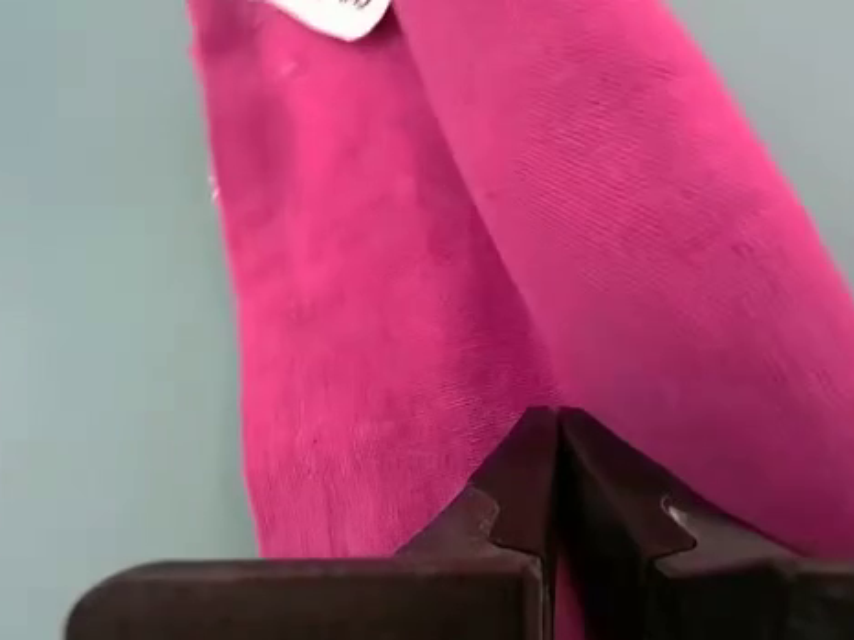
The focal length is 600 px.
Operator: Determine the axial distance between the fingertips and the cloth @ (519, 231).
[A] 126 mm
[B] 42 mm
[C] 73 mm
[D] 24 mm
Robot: D
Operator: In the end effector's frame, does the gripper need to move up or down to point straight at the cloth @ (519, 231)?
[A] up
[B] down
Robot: A
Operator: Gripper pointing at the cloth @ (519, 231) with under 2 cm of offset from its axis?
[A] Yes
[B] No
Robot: B
